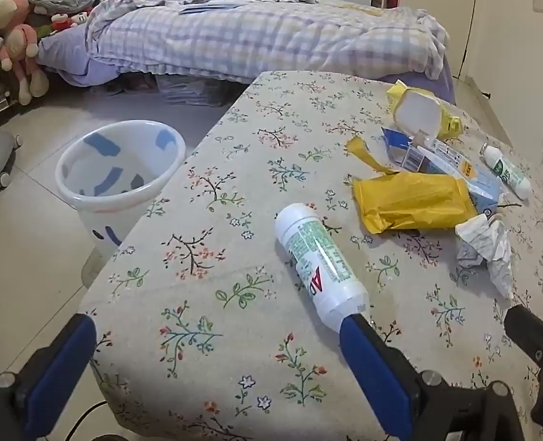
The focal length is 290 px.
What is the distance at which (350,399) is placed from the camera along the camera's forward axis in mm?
163

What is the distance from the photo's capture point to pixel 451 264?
0.824ft

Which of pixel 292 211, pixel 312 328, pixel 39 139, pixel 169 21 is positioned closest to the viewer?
pixel 312 328

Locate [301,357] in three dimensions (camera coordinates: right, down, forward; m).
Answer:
(0.023, 0.091, 0.181)

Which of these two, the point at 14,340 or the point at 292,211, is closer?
the point at 292,211

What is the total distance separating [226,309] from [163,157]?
31.8cm

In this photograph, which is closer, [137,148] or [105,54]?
[137,148]

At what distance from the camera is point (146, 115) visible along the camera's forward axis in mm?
1031

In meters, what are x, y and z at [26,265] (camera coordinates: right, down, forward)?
(-0.593, 0.107, 0.528)

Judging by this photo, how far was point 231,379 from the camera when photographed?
0.167 metres

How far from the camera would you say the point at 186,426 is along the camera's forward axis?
0.169m

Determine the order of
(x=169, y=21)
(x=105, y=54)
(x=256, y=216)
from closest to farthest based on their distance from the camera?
(x=256, y=216), (x=169, y=21), (x=105, y=54)

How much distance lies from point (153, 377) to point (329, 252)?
0.149 meters

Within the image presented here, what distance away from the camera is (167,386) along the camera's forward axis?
16.3cm

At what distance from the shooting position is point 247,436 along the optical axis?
155mm

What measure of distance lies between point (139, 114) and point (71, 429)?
108.9 centimetres

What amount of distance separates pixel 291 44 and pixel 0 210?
0.981 m

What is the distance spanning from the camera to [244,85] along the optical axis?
1199 millimetres

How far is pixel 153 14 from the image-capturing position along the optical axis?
724 millimetres

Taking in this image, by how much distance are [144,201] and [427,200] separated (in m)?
0.301

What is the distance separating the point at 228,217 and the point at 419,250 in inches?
7.39

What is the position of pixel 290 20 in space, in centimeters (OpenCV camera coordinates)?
(7.0, -48.9, 59.9)

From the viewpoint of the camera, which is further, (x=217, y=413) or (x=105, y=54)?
(x=105, y=54)
